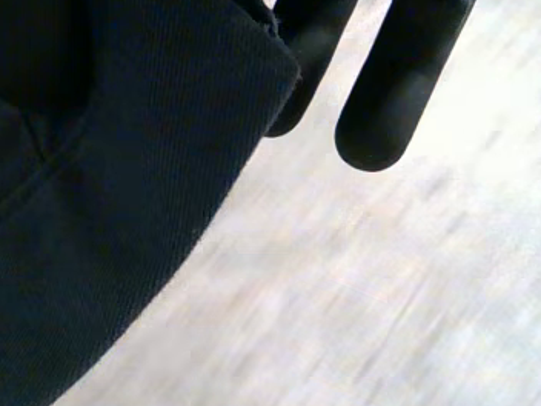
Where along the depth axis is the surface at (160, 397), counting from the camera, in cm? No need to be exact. 50
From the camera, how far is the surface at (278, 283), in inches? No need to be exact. 22
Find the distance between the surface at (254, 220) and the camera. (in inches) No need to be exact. 23
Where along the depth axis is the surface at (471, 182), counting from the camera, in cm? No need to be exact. 65
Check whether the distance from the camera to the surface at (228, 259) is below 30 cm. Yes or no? no
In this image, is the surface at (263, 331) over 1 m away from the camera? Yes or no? no
